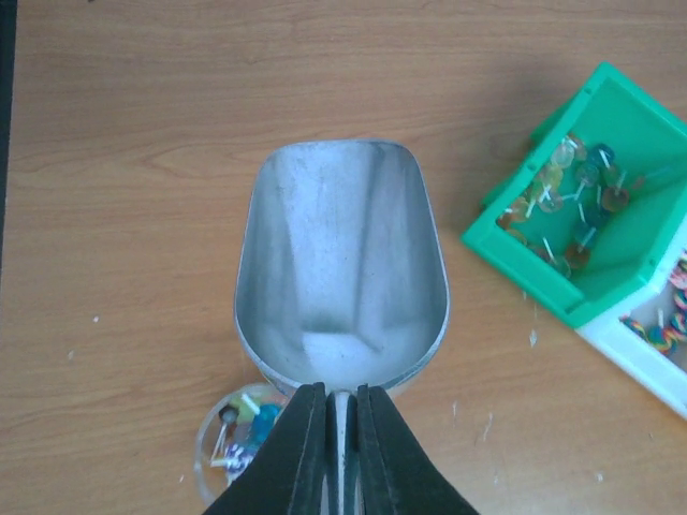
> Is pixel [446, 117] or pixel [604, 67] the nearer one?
pixel [604, 67]
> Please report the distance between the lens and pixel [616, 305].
0.316 meters
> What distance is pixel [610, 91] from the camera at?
0.346 meters
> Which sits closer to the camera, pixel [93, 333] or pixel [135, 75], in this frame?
pixel [93, 333]
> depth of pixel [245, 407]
0.300 meters
